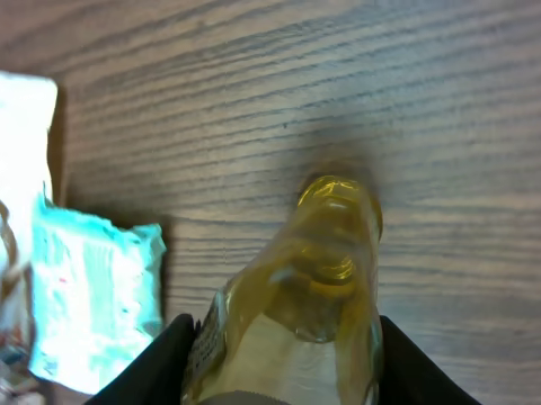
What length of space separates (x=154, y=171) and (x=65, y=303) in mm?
87

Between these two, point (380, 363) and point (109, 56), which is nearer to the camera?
point (380, 363)

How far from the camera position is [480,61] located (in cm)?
17.2

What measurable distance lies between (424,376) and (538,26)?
0.607 feet

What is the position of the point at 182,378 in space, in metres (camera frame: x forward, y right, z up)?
(0.079, -0.019, -0.038)

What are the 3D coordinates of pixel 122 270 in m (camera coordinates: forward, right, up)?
(0.190, -0.075, -0.034)

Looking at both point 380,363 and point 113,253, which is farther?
point 113,253

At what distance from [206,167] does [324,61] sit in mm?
85

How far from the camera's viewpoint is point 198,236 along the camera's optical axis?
0.705 feet

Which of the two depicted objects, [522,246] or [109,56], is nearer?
[522,246]

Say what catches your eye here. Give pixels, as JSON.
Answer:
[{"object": "bottle", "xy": [315, 280]}]

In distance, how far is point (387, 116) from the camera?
185 millimetres

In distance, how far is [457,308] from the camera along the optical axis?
0.19m

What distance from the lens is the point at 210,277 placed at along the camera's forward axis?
0.22 m

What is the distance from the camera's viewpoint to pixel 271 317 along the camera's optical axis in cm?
6.9

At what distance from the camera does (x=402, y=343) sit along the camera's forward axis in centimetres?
7.4

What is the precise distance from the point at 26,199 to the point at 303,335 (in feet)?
0.70

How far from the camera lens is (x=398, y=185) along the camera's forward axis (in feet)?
0.62
